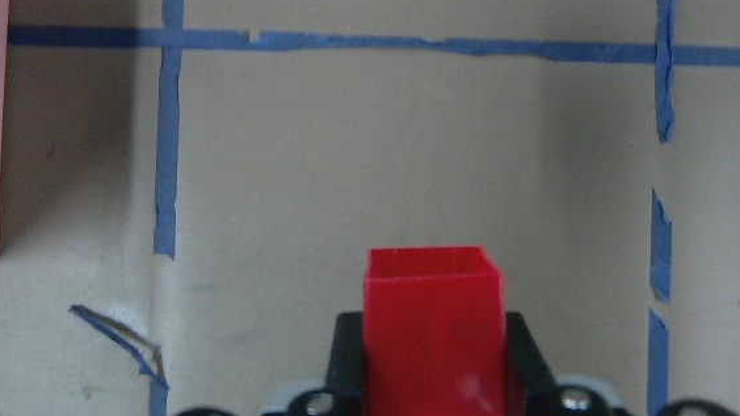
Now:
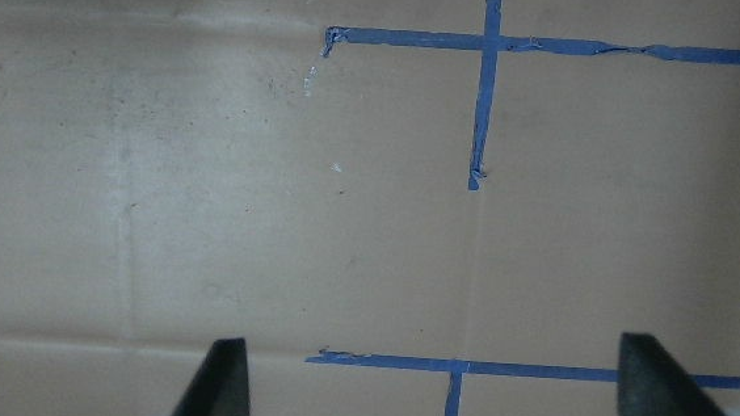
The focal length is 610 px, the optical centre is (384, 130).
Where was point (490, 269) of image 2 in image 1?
out of view
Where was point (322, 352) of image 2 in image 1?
out of view
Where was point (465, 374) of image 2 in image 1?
out of view
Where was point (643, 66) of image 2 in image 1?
out of view
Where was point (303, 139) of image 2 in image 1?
out of view
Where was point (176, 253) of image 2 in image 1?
out of view
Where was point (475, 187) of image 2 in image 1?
out of view
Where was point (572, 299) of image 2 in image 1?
out of view
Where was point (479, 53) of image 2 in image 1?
out of view
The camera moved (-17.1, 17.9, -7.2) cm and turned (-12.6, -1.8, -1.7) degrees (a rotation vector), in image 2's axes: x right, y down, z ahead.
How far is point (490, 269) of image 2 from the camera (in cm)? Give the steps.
In image 1: out of view, so can't triangulate
Depth ≈ 43.9 cm
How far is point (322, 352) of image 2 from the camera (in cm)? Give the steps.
In image 1: out of view, so can't triangulate
Depth ≈ 45.7 cm
